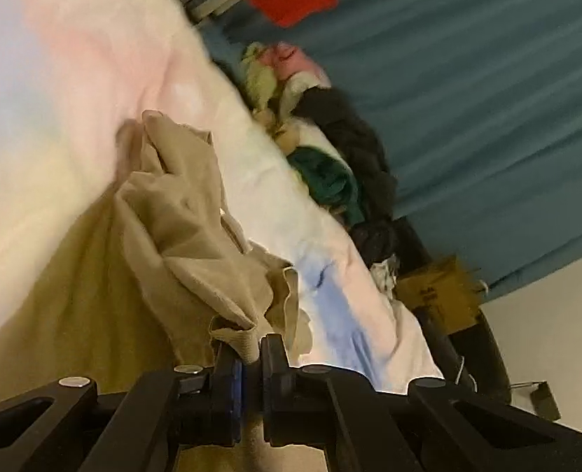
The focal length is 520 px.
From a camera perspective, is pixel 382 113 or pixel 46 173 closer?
pixel 46 173

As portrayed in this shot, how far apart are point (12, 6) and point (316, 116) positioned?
114.1 cm

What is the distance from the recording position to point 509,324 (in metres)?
2.187

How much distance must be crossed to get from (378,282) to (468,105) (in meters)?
0.726

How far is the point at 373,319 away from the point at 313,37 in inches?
45.84

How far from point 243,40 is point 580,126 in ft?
4.346

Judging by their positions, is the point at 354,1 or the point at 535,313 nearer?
the point at 354,1

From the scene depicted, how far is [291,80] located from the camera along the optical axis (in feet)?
4.981

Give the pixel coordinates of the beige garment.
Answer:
(192, 238)

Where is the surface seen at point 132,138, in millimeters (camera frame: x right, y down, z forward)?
(-140, -87, 451)

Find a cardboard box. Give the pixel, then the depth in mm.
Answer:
(440, 294), 1957 mm

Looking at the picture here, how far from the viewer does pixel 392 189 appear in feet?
5.179

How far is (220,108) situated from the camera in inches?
28.06

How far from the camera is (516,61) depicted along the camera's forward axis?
1.719 metres

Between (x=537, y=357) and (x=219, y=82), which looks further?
(x=537, y=357)

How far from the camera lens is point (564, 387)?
5.904 ft

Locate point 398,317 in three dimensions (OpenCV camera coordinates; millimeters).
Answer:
(211, 160, 1015)

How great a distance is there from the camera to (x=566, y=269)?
2.175 metres

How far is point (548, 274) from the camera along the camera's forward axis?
2.223m
